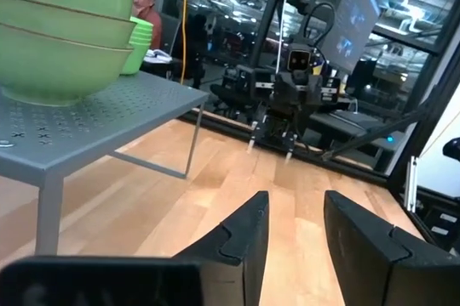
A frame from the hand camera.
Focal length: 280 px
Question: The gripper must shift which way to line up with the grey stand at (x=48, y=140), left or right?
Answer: left

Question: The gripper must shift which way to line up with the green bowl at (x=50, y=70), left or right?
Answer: left

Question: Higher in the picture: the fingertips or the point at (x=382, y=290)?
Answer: the fingertips

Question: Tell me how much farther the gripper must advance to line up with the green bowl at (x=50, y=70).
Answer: 3.7 in

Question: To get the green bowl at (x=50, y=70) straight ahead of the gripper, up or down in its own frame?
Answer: up

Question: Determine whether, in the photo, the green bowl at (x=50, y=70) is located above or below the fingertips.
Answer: above

